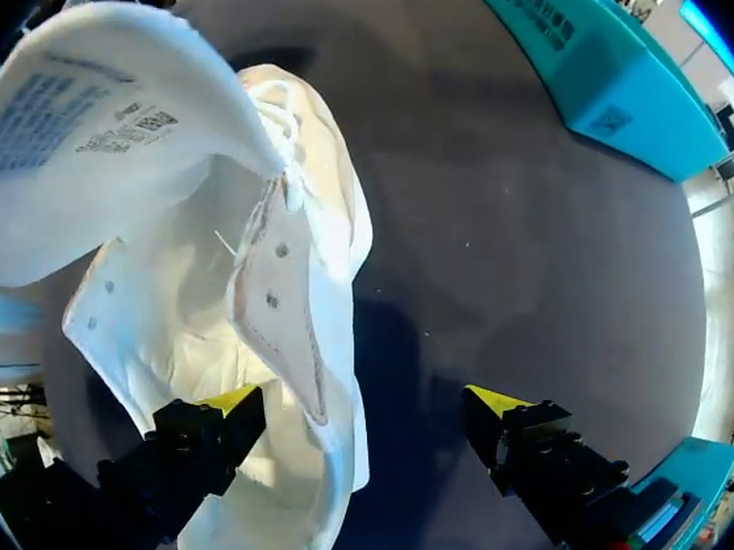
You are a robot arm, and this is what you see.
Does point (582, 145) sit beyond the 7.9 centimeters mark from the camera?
yes
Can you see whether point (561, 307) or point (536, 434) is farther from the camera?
Point (561, 307) is further.
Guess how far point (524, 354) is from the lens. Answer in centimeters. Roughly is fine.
About 16 centimeters.
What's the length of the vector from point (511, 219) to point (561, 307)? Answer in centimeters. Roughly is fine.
Looks like 8 centimeters.
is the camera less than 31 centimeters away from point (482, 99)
yes
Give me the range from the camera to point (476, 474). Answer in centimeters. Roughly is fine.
About 15 centimeters from the camera.
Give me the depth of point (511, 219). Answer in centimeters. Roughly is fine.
Approximately 18 centimeters.
